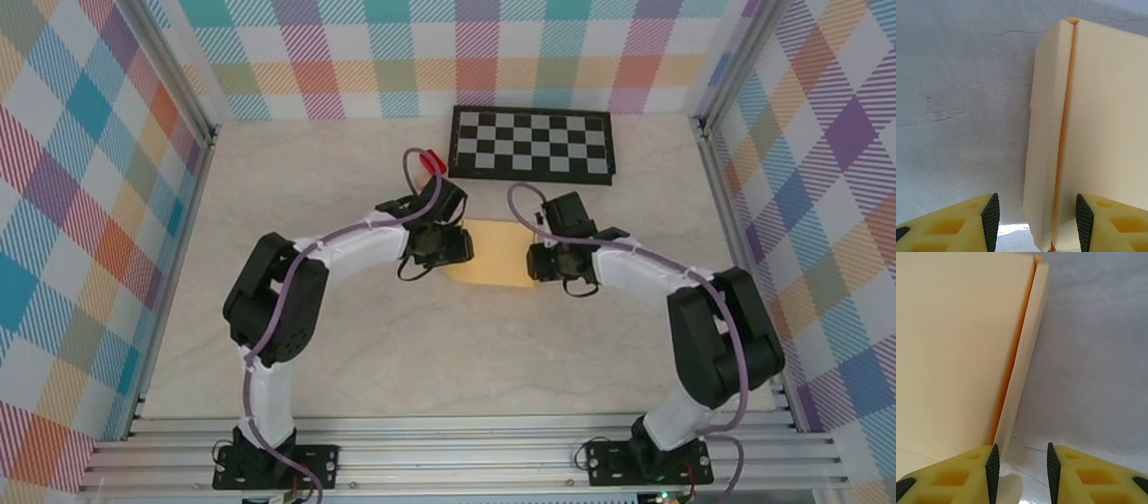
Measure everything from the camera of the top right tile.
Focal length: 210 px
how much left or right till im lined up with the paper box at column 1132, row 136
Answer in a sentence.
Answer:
In the left-right direction, the paper box at column 1132, row 136 is displaced from the claw by 4.9 centimeters to the right.
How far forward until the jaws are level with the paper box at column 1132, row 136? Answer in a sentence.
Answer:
The axial distance from the jaws to the paper box at column 1132, row 136 is 2.4 centimeters.
